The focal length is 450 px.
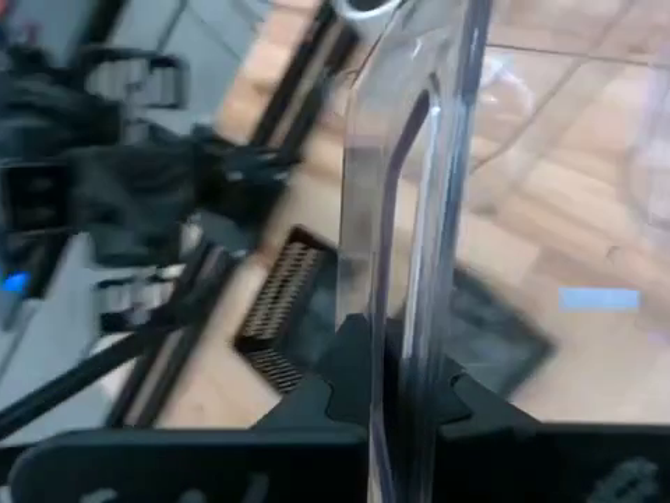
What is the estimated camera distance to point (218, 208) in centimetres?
53.3

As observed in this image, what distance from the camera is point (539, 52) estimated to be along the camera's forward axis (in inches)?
17.27

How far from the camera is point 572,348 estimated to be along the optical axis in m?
0.369

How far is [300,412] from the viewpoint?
0.198 ft

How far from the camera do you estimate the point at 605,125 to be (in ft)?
1.289

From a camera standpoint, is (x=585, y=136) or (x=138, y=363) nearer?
(x=585, y=136)

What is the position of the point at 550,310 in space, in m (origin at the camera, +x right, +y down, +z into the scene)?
(0.183, 0.051, 0.384)

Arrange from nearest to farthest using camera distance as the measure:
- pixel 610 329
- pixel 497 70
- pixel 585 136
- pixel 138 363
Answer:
1. pixel 610 329
2. pixel 585 136
3. pixel 497 70
4. pixel 138 363

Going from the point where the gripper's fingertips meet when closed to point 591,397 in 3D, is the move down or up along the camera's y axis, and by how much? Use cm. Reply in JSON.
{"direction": "down", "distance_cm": 9.5}

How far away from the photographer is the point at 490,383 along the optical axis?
0.395m

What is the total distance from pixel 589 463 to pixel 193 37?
8.265 ft

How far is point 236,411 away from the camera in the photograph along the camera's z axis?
0.541 meters

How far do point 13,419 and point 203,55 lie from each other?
202.2 cm

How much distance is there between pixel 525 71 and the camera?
0.441 m

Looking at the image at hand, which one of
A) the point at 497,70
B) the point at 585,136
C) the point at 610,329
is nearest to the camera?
the point at 610,329

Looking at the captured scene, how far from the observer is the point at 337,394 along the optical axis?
0.066 metres

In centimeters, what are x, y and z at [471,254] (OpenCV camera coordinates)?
(12.9, 0.3, 43.1)

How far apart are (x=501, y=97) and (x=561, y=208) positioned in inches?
5.15

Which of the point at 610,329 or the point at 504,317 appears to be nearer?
the point at 610,329

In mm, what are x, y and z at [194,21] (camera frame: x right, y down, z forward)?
(-695, -1136, 2230)

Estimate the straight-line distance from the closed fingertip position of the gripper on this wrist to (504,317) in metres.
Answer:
0.327

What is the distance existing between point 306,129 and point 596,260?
1.184 feet

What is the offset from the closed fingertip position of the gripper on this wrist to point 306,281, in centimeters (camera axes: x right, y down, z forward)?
(-4.2, 1.5, 40.7)

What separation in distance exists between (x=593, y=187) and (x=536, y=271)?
8.5 cm

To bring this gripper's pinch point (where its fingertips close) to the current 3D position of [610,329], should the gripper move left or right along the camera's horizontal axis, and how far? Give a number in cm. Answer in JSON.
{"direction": "right", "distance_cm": 20.9}

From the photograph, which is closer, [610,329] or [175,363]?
[610,329]

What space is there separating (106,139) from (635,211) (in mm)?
394
